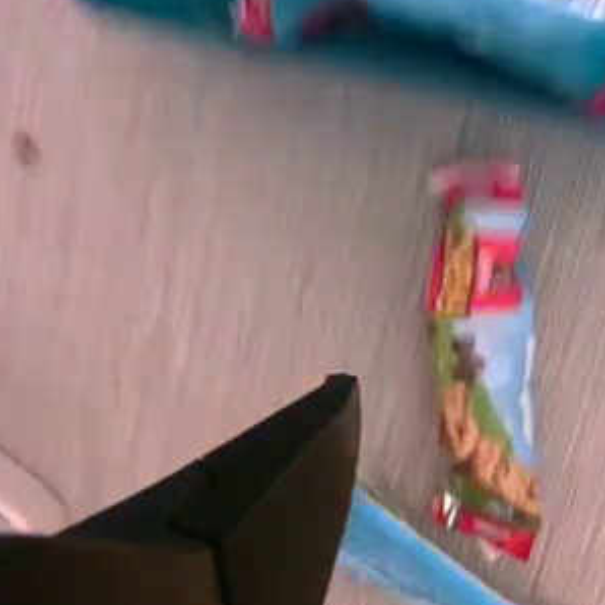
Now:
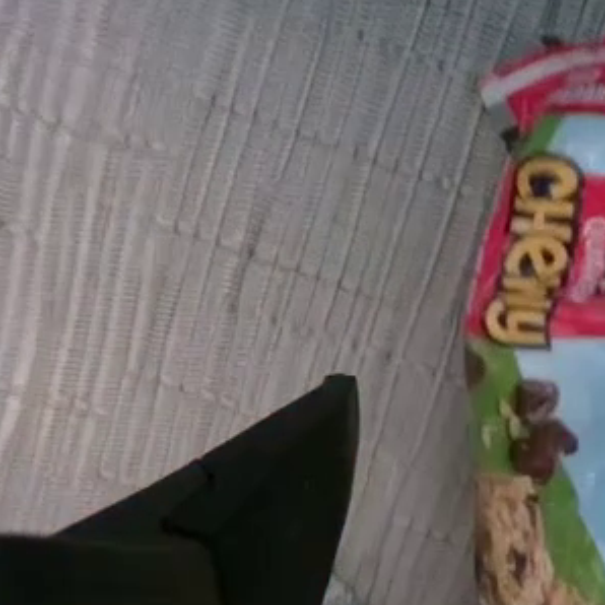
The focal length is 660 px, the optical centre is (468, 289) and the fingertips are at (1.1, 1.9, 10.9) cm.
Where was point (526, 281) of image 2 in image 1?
[454, 282]
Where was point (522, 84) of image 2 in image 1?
[446, 185]
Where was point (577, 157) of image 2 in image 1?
[474, 220]
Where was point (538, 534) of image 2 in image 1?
[469, 413]
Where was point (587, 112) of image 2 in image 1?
[477, 201]
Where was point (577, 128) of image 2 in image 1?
[473, 208]
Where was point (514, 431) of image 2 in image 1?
[454, 361]
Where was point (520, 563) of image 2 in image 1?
[461, 431]
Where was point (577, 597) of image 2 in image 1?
[492, 443]
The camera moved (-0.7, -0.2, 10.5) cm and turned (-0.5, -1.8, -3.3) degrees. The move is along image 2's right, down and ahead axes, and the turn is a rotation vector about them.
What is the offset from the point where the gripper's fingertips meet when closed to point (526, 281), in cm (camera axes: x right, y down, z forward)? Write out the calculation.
Match in image 1: (454, 282)
Lens distortion: small
Without the rotation = (454, 282) rotated by (0.5, 1.8, 3.3) degrees = (475, 276)
Disparity in x = 475 - 526 = -51 px
Pixels from centre = 475 - 468 = 7 px
Depth = (focal length · move right - pixels from centre · move ahead) / disparity = (660 · (-0.7) - 7 · 10.5) / (-51) = (-462 - 73.5) / (-51) = -535.5 / (-51) = 10.5 cm
Right of the camera = (x - centre x) · depth / focal length = (526 - 468) · 10.5 / 660 = 0.9 cm
Down from the camera = (y - centre y) · depth / focal length = (281 - 289) · 10.5 / 660 = -0.1 cm
Offset = (right, down, depth) - fingertips = (0.9, -0.1, 10.5) - (1.1, 1.9, 10.9) = (-0.2, -2.0, -0.4) cm
Is that point where the fingertips would close? no
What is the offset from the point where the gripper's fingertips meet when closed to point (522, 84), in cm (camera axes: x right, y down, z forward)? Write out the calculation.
Match in image 1: (446, 185)
Lens distortion: small
Without the rotation = (446, 185) rotated by (0.5, 1.8, 3.3) degrees = (473, 179)
Disparity in y = 179 - 84 = 95 px
Pixels from centre = 179 - 289 = -110 px
Depth = (focal length · move down - pixels from centre · move ahead) / disparity = (660 · (-0.2) - (-110) · 10.5) / 95 = (-132 - (-1155)) / 95 = 1023 / 95 = 10.8 cm
Right of the camera = (x - centre x) · depth / focal length = (522 - 468) · 10.8 / 660 = 0.9 cm
Down from the camera = (y - centre y) · depth / focal length = (84 - 289) · 10.8 / 660 = -3.4 cm
Offset = (right, down, depth) - fingertips = (0.9, -3.4, 10.8) - (1.1, 1.9, 10.9) = (-0.2, -5.3, -0.1) cm
Is that point where the fingertips would close? no
